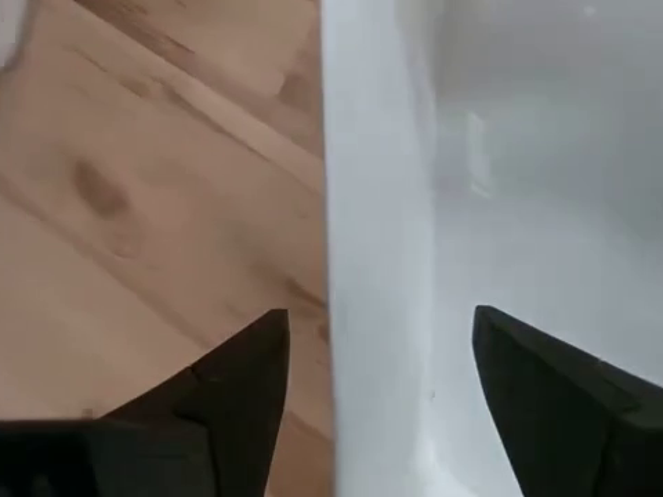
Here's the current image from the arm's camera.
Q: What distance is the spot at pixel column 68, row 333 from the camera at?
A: ~0.222 meters
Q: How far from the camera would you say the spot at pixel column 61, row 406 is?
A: ~0.232 meters
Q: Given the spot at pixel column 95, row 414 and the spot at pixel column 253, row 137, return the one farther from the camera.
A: The spot at pixel column 95, row 414
